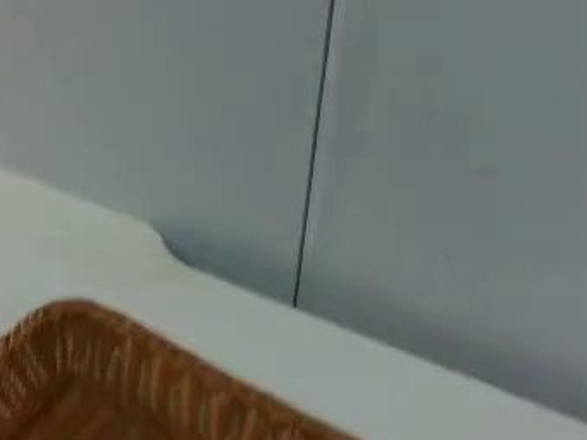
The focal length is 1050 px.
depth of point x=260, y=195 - 80.4 cm.
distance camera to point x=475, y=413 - 74.6 cm.
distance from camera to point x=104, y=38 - 78.2 cm.
